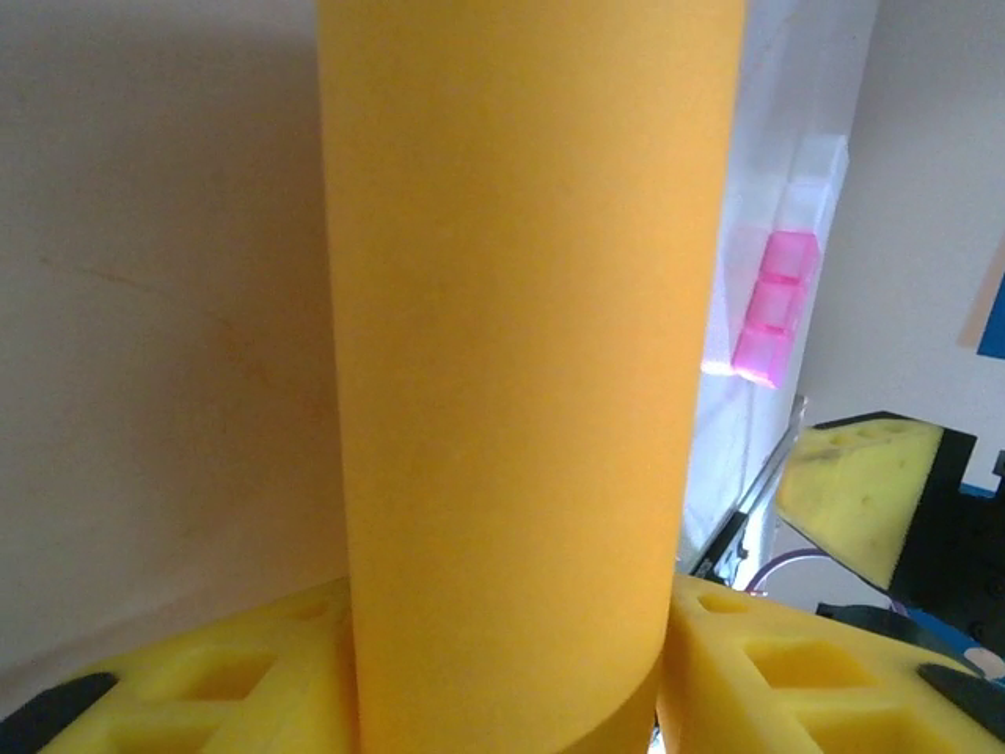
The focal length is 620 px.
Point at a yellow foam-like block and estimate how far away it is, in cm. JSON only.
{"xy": [528, 150], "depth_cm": 4.6}
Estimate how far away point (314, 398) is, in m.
0.114
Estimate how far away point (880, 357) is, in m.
0.579
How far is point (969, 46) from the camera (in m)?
0.467
